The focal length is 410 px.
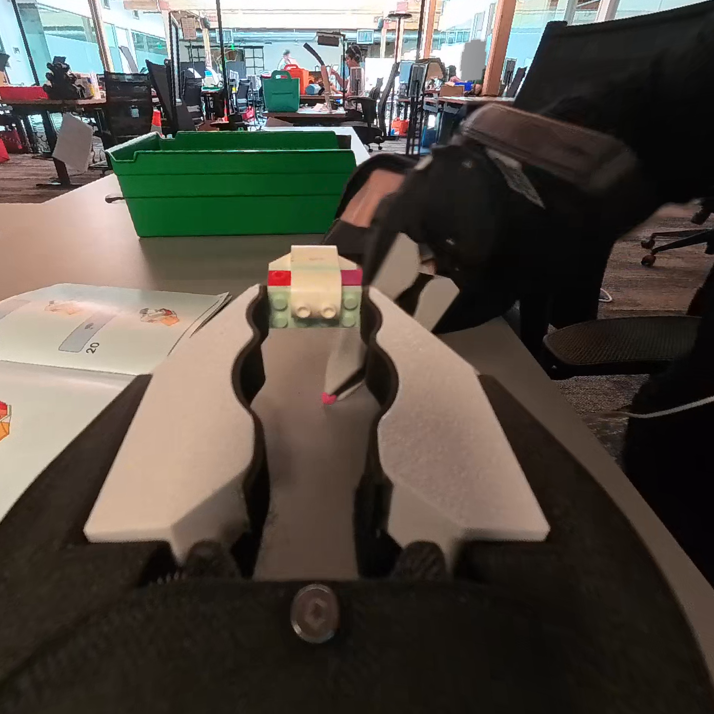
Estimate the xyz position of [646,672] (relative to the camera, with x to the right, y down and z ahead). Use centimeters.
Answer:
(3.4, 3.7, 5.5)

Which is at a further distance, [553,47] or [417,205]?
[553,47]

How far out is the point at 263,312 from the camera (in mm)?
118

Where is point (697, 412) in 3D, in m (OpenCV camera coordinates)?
(0.213, 0.034, 0.287)

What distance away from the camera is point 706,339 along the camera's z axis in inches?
11.83

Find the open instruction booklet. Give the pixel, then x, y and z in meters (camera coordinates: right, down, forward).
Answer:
(3, 377), at (-0.220, 0.013, 0.237)

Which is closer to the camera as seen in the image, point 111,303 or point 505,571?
point 505,571

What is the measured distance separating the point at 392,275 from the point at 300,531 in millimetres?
138

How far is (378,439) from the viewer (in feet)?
0.263

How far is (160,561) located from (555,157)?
0.212 m

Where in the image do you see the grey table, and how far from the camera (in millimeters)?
(67, 260), 419 millimeters

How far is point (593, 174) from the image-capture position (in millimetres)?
174

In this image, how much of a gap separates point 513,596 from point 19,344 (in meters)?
0.339

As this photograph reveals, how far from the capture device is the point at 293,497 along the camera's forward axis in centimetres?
19.8

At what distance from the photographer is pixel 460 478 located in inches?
2.93

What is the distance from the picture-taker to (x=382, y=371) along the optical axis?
4.17 inches

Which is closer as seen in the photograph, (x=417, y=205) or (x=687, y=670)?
(x=687, y=670)

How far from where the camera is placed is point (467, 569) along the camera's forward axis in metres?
0.068

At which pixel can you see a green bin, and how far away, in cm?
(238, 191), 46.8 cm

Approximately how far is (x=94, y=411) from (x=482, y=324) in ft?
0.935
